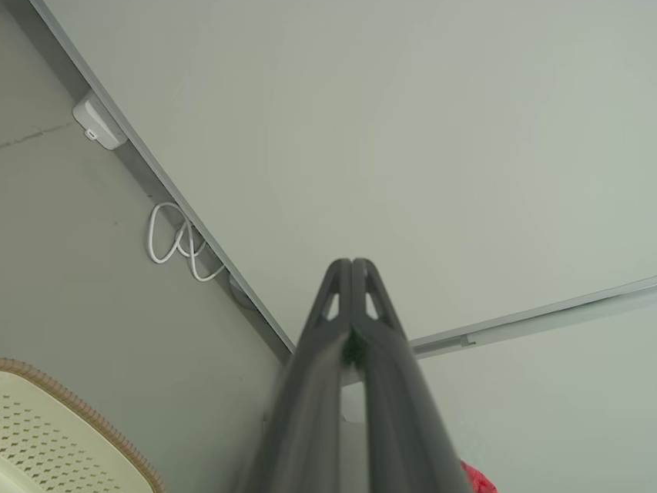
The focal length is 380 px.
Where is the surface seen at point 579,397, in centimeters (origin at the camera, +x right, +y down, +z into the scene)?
(68.0, 41.0, 95.3)

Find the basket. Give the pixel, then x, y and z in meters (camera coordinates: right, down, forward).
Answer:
[62,397], at (-0.261, 0.148, 0.385)

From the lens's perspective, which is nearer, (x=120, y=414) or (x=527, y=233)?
(x=120, y=414)

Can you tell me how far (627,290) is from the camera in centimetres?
74.7

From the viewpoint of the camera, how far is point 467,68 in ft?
1.891

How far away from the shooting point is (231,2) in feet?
1.887

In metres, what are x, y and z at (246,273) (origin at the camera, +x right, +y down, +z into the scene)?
(-0.182, 0.059, 0.864)

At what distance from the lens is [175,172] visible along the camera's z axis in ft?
2.454

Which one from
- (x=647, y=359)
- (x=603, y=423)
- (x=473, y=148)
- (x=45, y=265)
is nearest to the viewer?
(x=45, y=265)

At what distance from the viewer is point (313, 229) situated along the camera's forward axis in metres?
0.779

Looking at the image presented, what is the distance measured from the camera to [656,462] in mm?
1072

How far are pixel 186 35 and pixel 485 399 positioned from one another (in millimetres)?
1081

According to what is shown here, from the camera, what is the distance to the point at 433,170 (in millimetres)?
676

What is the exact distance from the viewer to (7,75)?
604 millimetres

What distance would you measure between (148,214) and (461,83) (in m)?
0.643

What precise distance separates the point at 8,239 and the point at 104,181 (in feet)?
0.694

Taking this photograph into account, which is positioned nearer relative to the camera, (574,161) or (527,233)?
(574,161)

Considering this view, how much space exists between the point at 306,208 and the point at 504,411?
813 mm
